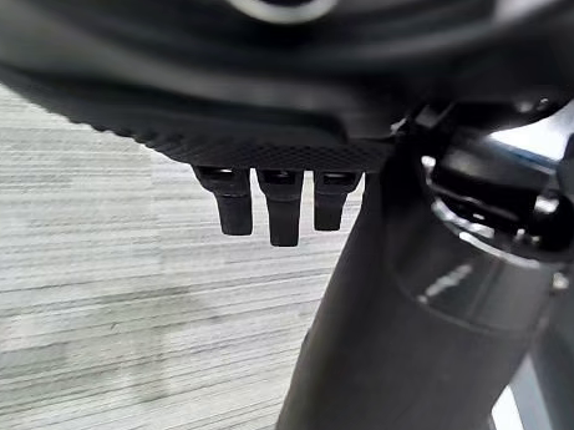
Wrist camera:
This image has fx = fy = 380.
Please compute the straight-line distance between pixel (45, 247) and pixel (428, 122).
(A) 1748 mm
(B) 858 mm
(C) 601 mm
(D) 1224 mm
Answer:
C
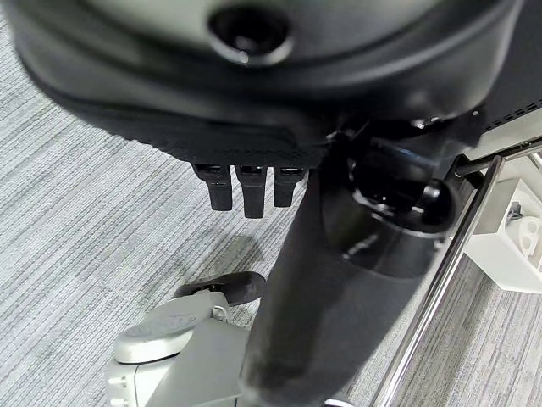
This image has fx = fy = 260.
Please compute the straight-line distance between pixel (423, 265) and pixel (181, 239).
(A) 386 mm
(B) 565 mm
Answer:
B
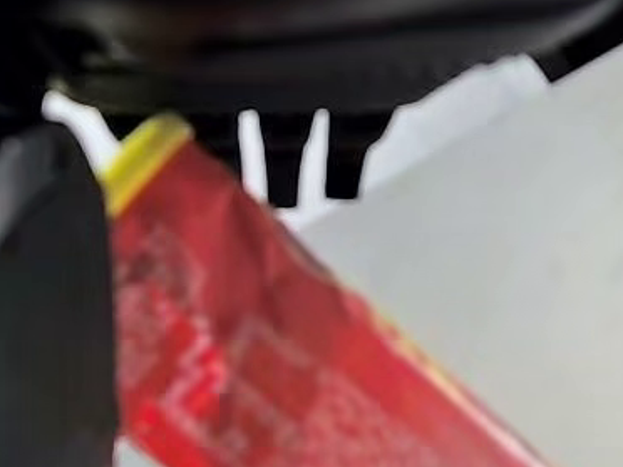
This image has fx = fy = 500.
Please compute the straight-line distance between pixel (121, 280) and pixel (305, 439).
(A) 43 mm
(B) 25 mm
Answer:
A
